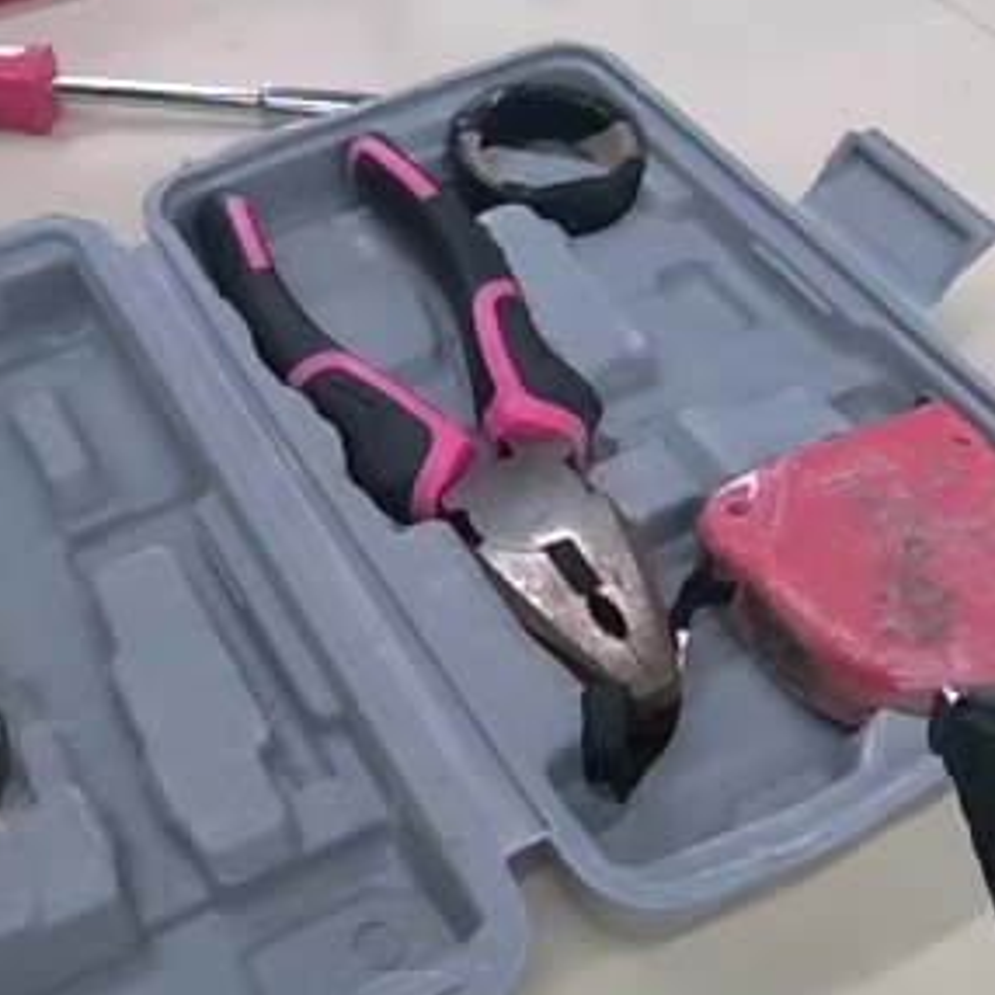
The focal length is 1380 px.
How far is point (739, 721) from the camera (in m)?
0.23
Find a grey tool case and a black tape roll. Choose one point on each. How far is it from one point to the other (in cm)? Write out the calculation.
Grey tool case: pixel (297, 746), depth ≈ 22.8 cm
Black tape roll: pixel (551, 147), depth ≈ 32.6 cm
Offset in the image plane ≈ 14.4 cm
Depth offset = 32.6 - 22.8 = 9.8 cm
Total distance = sqrt(offset in the image plane^2 + depth offset^2) = sqrt(14.4^2 + 9.8^2) = 17.4 cm
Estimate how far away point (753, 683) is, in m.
0.23
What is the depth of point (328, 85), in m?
0.36
